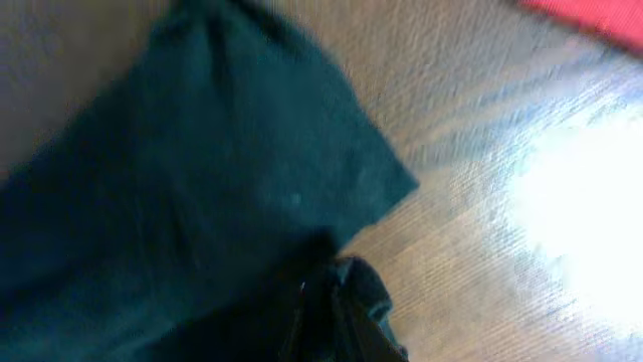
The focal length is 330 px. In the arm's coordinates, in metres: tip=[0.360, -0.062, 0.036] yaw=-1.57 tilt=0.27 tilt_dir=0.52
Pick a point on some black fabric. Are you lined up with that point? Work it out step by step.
Black fabric: at (206, 185)
Spot straight below the gripper: (333, 243)
Offset right in the picture ≈ -0.055 m
Offset up in the picture ≈ 0.023 m
Picture right, in the arm's axes = (cos(yaw), sin(yaw)) = (cos(-1.57), sin(-1.57)) = (0.001, -1.000)
Picture up, in the arm's axes = (-sin(yaw), cos(yaw)) = (1.000, 0.001)
Move = offset right × picture right + offset up × picture up = -0.055 × (0.001, -1.000) + 0.023 × (1.000, 0.001) = (0.023, 0.055) m
Goal = tip + move = (0.360, -0.062) + (0.023, 0.055) = (0.383, -0.007) m
Distance to move = √(0.023² + 0.055²) = 0.060 m
Lined up (within 0.02 m)? 0.060 ≥ 0.02, so no
